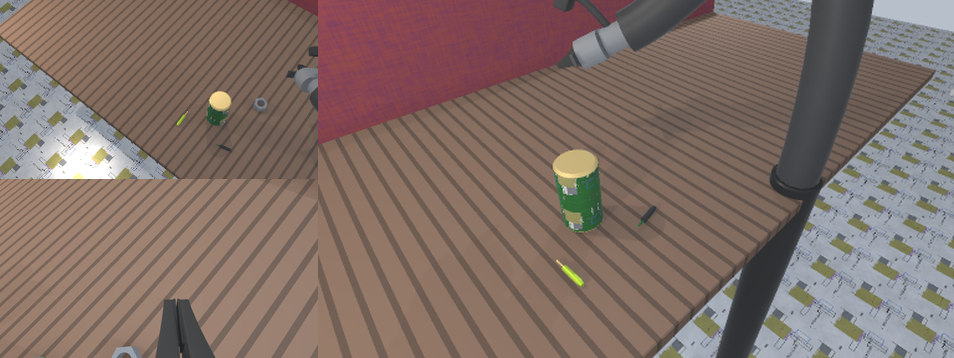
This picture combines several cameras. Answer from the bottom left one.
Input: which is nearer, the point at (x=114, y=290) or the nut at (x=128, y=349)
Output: the nut at (x=128, y=349)
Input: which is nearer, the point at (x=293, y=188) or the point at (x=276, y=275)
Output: the point at (x=276, y=275)
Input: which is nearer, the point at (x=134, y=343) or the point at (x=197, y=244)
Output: the point at (x=134, y=343)
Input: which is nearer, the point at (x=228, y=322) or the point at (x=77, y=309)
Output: the point at (x=228, y=322)
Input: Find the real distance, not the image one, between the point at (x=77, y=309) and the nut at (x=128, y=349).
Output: around 0.131 m
